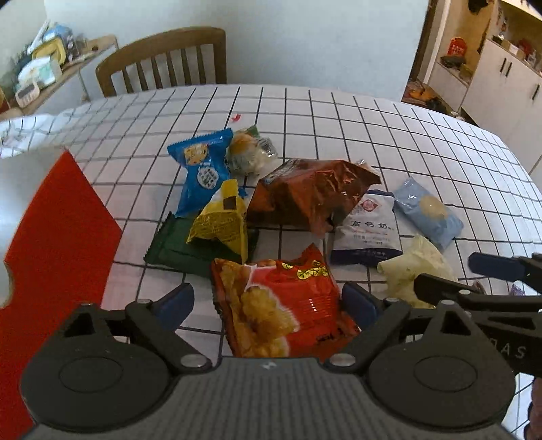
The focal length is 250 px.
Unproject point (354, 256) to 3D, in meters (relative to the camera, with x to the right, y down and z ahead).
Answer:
(0.071, 0.025, 0.200)

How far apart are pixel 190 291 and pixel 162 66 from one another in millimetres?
891

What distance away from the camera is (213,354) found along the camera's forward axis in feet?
0.536

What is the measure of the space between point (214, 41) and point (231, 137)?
696 millimetres

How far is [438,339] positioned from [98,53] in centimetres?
109.8

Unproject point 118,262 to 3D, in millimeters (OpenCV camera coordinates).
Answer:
(-137, 33, 201)

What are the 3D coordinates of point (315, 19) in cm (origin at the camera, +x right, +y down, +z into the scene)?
(17.8, -78.7, 71.6)

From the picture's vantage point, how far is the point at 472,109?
1539mm

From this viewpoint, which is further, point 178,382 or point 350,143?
point 350,143

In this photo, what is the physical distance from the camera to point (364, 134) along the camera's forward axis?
31.0 centimetres

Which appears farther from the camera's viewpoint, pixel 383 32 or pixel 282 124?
pixel 383 32

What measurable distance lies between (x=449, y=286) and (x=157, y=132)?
0.359 metres

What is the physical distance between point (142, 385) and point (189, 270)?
0.151 meters

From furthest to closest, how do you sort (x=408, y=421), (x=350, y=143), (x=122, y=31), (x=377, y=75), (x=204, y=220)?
(x=377, y=75)
(x=122, y=31)
(x=350, y=143)
(x=204, y=220)
(x=408, y=421)

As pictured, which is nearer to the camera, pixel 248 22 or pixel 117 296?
pixel 117 296

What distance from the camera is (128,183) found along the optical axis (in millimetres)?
254

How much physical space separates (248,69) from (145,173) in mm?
879

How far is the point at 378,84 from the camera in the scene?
93.9 centimetres

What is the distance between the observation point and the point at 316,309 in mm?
122

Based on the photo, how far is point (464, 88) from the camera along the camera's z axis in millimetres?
1548

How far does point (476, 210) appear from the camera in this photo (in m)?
0.244

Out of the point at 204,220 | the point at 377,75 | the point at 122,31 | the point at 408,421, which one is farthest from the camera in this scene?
the point at 377,75

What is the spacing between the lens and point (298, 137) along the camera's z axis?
0.298 meters
